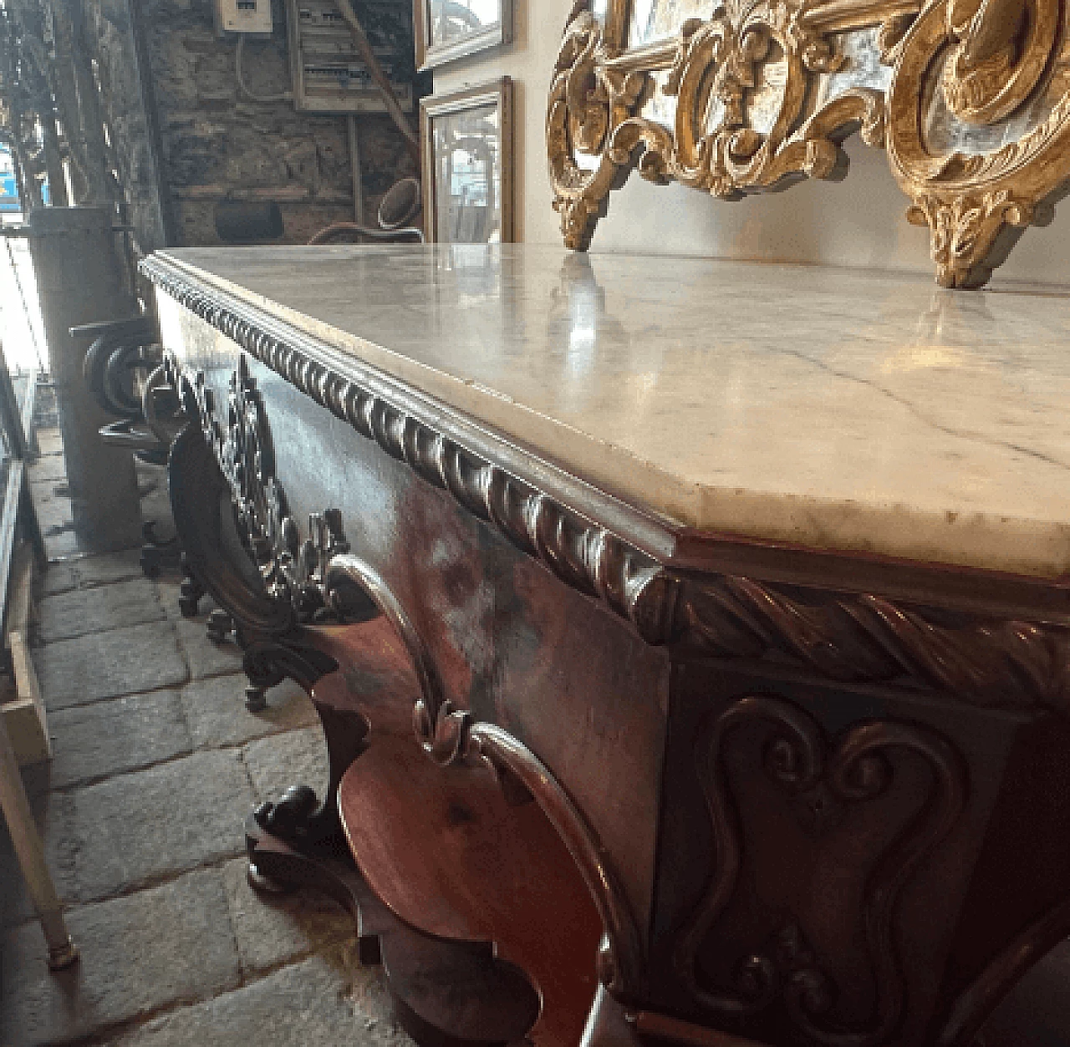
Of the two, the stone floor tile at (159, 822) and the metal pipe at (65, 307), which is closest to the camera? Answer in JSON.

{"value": "stone floor tile"}

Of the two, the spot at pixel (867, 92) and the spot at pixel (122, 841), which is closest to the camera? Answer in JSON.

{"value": "spot at pixel (867, 92)"}

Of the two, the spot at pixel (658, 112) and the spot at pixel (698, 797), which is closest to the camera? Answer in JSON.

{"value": "spot at pixel (698, 797)"}

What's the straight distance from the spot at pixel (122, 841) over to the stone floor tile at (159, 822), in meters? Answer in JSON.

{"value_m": 0.07}

